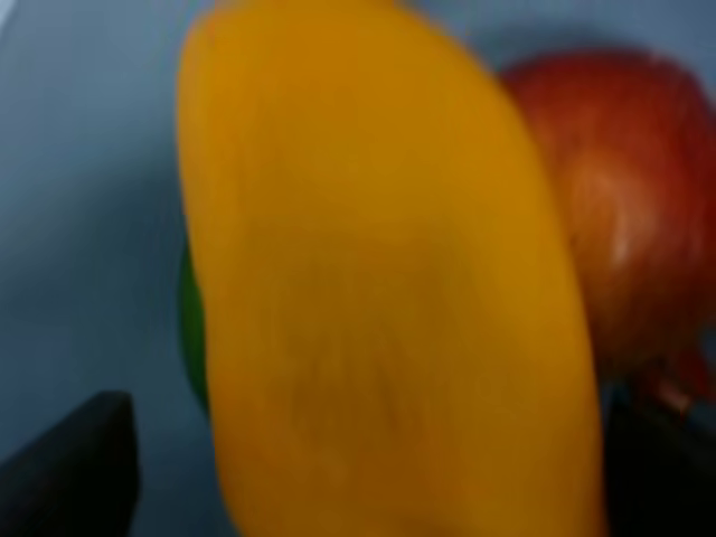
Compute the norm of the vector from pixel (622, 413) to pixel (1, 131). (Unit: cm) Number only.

17.6

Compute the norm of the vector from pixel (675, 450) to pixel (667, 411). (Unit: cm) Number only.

0.8

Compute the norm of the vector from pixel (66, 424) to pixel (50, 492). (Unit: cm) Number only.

1.3

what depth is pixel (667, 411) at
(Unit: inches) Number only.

4.2

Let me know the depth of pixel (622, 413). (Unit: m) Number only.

0.117

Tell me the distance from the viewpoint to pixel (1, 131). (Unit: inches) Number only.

7.6

